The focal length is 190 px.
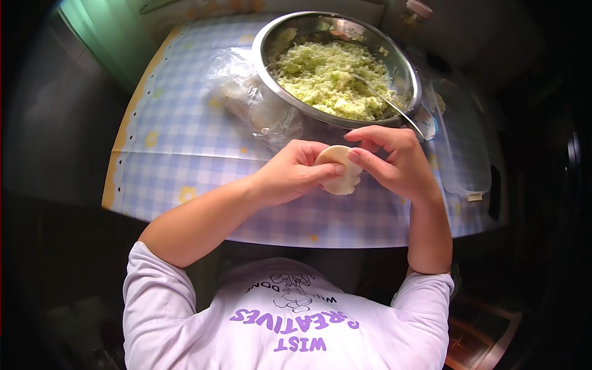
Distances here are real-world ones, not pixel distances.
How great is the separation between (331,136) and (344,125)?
7.5 cm

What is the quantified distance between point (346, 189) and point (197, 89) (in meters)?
0.333

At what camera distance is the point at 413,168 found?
177 millimetres

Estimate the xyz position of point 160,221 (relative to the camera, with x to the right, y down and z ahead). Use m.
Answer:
(-0.174, 0.057, 0.203)

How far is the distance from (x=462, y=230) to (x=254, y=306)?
467 mm

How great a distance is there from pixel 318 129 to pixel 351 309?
1.128 feet

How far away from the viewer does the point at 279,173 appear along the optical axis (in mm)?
214

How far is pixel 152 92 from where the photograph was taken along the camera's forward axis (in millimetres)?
313

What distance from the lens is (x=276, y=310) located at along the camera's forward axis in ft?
0.797

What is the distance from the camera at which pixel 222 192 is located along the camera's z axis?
0.725ft

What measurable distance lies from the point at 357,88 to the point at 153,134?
403 mm

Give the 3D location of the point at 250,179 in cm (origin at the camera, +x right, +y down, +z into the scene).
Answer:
(-4.9, 0.1, 22.4)

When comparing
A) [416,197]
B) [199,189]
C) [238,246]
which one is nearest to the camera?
[416,197]

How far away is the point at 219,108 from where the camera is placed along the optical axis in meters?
0.308

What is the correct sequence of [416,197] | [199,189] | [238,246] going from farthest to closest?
1. [238,246]
2. [199,189]
3. [416,197]

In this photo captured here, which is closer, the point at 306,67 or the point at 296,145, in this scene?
the point at 296,145

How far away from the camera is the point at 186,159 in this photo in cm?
28.6

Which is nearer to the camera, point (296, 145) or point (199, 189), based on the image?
point (296, 145)

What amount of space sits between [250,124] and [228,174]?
0.279 ft

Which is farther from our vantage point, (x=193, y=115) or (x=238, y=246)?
(x=238, y=246)

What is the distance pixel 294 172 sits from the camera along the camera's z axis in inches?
8.35

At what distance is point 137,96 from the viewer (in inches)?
12.24

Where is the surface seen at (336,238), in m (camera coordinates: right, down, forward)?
(0.070, 0.092, 0.276)
